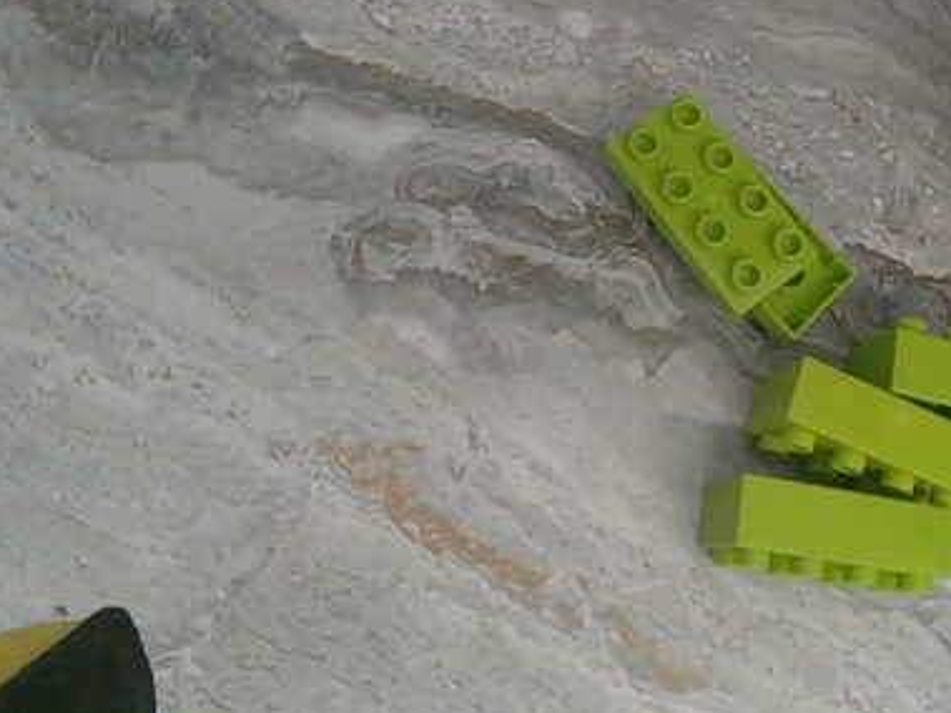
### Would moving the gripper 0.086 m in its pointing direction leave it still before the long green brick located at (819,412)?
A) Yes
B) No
A) Yes

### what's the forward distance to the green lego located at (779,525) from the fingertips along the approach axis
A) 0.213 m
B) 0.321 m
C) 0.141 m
C) 0.141 m

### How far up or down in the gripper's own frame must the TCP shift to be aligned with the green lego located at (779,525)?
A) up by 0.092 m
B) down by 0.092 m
B) down by 0.092 m

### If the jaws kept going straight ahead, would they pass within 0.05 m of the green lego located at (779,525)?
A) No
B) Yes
A) No

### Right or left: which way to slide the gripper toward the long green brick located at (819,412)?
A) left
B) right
B) right

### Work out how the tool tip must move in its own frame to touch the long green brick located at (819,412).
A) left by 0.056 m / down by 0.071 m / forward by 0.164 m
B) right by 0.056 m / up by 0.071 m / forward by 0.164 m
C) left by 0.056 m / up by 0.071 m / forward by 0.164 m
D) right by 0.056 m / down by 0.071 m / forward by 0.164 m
D) right by 0.056 m / down by 0.071 m / forward by 0.164 m

